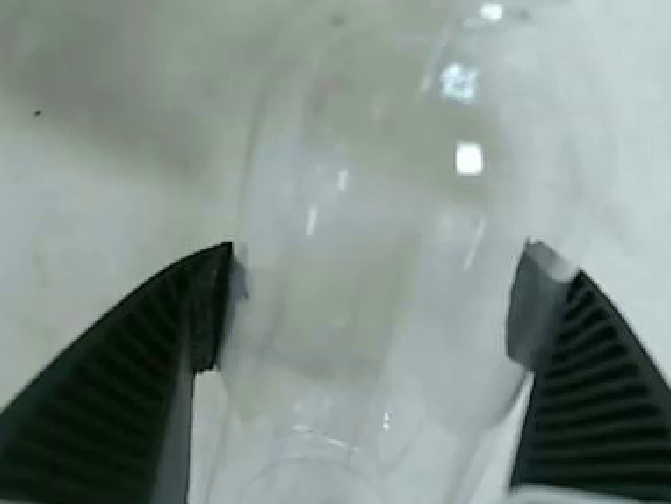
Answer this for the image: point 353,427 closer to the camera than point 591,308? Answer: No.
distance from camera to point 420,264? Answer: 12.9 cm.
Now find how far point 420,264 is from point 591,308. Answer: 2.7 cm.
Please compare point 394,331 and point 608,62 and say which is nearer to the camera. Answer: Point 608,62.
